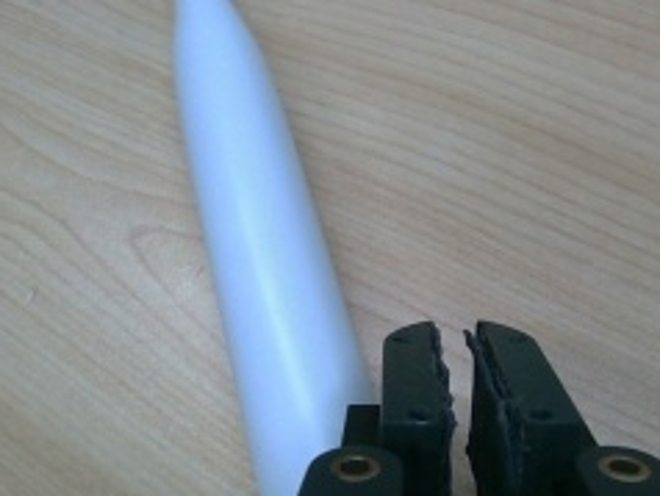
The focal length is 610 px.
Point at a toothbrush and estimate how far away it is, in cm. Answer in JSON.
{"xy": [300, 375], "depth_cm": 10.1}
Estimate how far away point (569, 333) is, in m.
0.134
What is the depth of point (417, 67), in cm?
16.6
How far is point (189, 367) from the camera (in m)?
0.134
